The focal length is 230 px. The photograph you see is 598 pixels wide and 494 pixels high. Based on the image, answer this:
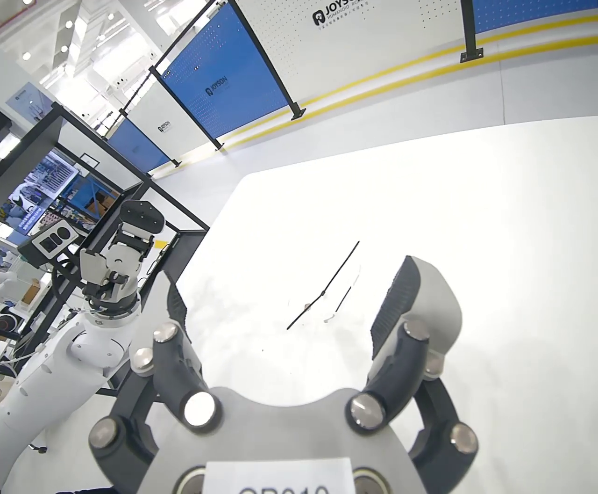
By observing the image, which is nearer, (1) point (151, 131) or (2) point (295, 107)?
(2) point (295, 107)

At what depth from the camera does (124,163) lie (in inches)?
31.39

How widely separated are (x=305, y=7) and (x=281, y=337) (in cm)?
235.1

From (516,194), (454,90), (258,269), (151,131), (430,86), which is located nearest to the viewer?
(516,194)

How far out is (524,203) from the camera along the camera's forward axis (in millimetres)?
260

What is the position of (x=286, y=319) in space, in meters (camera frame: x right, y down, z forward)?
(-0.009, 0.117, 0.359)

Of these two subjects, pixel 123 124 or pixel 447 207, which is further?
pixel 123 124

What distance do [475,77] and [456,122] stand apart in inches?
17.86

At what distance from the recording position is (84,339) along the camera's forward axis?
1.077 ft

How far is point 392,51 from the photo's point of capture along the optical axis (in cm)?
167.4

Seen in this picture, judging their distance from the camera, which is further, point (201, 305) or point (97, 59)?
point (97, 59)

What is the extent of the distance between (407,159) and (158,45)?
4321 millimetres

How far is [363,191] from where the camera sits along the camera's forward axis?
0.422m

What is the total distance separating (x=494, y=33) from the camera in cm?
130.9

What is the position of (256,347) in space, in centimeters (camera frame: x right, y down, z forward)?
(-5.7, 16.1, 36.1)

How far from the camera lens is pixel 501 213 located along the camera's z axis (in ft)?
0.887

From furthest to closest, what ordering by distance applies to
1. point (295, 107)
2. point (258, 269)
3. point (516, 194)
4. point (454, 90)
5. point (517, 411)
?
point (295, 107) > point (454, 90) > point (258, 269) > point (516, 194) > point (517, 411)

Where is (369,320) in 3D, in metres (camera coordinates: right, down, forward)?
(0.099, 0.096, 0.290)

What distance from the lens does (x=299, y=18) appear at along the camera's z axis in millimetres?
1675

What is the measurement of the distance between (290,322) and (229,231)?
1.088ft

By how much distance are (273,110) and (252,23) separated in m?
0.798

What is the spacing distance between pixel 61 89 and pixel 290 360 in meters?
5.774

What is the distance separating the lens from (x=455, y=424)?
0.065 m
